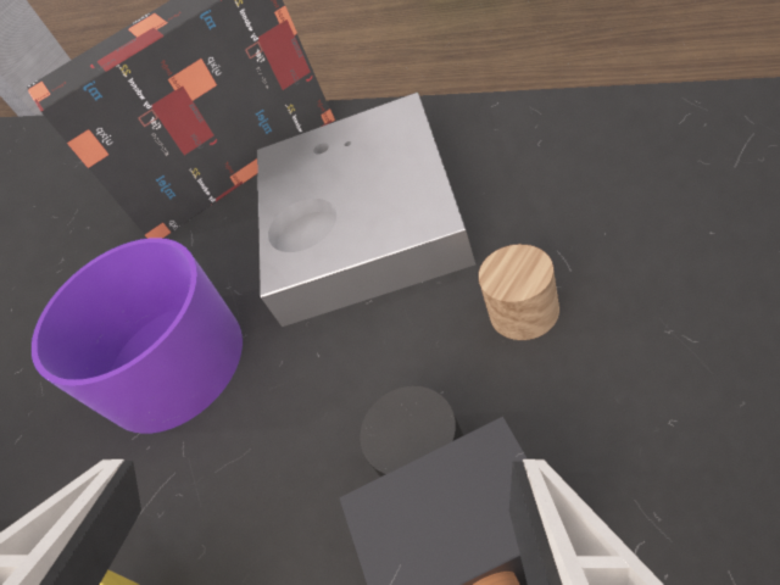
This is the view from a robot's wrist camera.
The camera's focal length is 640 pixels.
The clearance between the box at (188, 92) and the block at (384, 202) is 0.9 in.
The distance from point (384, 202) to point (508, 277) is 4.7 in.
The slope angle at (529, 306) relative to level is 90 degrees.
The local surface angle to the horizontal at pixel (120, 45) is 0 degrees.
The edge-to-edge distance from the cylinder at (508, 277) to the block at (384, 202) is 1.3 in.
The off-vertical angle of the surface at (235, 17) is 0 degrees.
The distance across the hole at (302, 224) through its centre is 2.1 in.
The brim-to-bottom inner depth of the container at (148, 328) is 2.6 in.
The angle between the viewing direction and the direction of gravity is 42 degrees.
